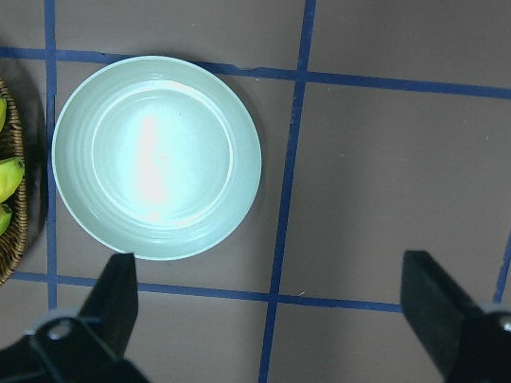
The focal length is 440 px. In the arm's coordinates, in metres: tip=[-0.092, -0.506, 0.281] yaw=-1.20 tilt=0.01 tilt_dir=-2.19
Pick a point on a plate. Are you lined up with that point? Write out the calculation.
Plate: pixel (156, 147)
Where the gripper would land: (253, 137)
Error right in the picture ≈ -0.095 m
Error up in the picture ≈ -0.010 m
Picture right, in the arm's axes = (cos(yaw), sin(yaw)) = (cos(-1.20), sin(-1.20)) = (0.362, -0.932)
Picture up, in the arm's axes = (-sin(yaw), cos(yaw)) = (0.932, 0.362)
Move = error right · picture right + error up · picture up = -0.095 · (0.362, -0.932) + (-0.010) · (0.932, 0.362) = (-0.044, 0.085) m
New position = tip + move = (-0.092, -0.506) + (-0.044, 0.085) = (-0.136, -0.421) m
Distance to move = √((-0.044)² + 0.085²) = 0.096 m
Lined up (within 0.02 m)? 0.096 ≥ 0.02, so no
